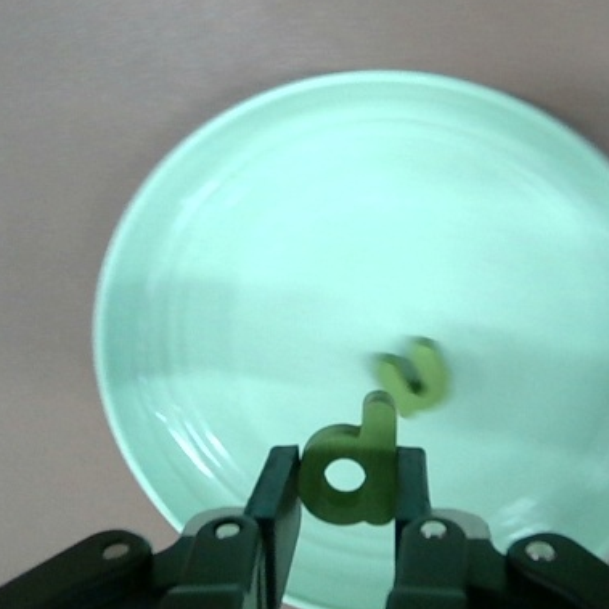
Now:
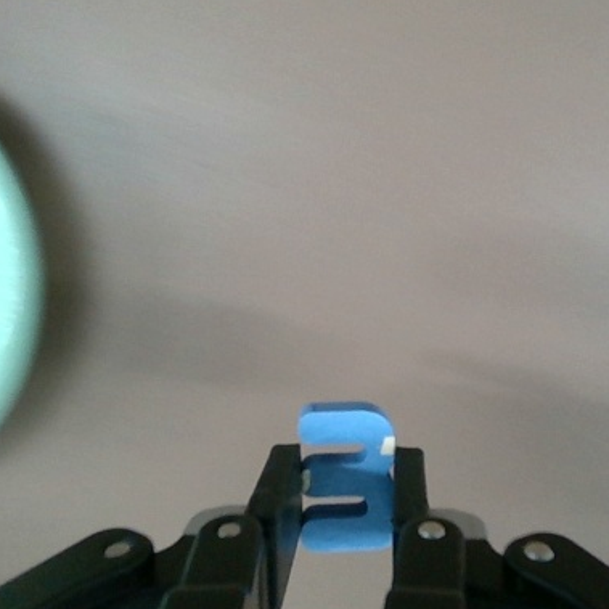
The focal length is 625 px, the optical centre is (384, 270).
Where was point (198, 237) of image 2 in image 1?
out of view
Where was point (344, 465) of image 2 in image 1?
moved
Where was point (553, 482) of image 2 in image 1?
out of view
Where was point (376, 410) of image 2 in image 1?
moved
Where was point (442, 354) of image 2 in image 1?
out of view
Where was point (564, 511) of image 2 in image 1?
out of view
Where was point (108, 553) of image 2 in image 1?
on the gripper
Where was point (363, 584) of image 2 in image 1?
out of view
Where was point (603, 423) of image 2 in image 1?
out of view
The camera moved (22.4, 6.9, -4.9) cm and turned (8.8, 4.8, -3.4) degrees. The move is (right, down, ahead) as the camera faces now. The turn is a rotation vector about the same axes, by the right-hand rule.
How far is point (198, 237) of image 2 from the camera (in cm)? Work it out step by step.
Same point in image 1: out of view, so can't triangulate
Depth by eye: about 26.7 cm
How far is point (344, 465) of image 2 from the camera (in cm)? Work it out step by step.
Same point in image 1: it moved, so can't triangulate
Depth by eye: about 15.1 cm
